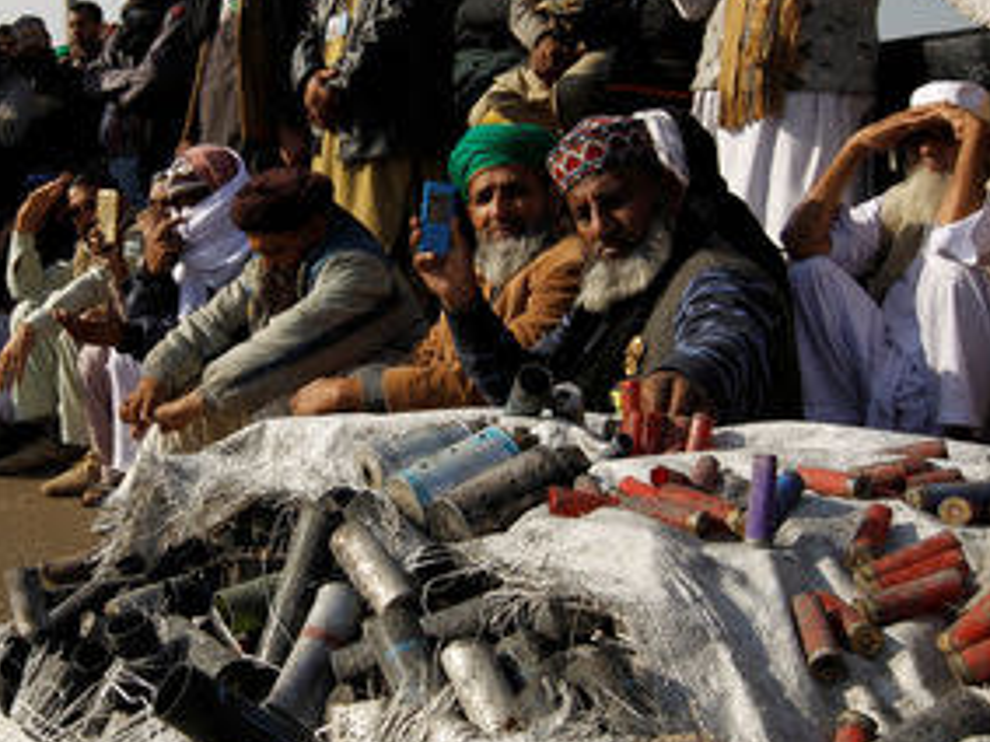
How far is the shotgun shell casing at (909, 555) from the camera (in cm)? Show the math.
Opposite edges: (859, 572), (956, 537)
Physical size ≈ 17.9 cm
Size in pixels = √((956 - 859)² + (572 - 537)²) = 103 px
Focal length ≈ 1390 px
Distance from the camera = focal length · physical size / size in pixels = 1390 · 17.9 / 103 = 241.6 cm
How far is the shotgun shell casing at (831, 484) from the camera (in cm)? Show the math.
Opposite edges: (801, 479), (866, 486)
Physical size ≈ 12.8 cm
Size in pixels = √((866 - 801)² + (486 - 479)²) = 65 px
Distance from the camera = focal length · physical size / size in pixels = 1390 · 12.8 / 65 = 273.7 cm
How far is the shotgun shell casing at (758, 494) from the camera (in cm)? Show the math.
Opposite edges: (762, 453), (759, 547)
Physical size ≈ 16.7 cm
Size in pixels = √((762 - 759)² + (547 - 453)²) = 94 px
Distance from the camera = focal length · physical size / size in pixels = 1390 · 16.7 / 94 = 246.9 cm
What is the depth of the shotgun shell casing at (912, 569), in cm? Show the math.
Opposite edges: (870, 583), (966, 560)
Physical size ≈ 16.9 cm
Size in pixels = √((966 - 870)² + (583 - 560)²) = 99 px
Distance from the camera = focal length · physical size / size in pixels = 1390 · 16.9 / 99 = 237.3 cm
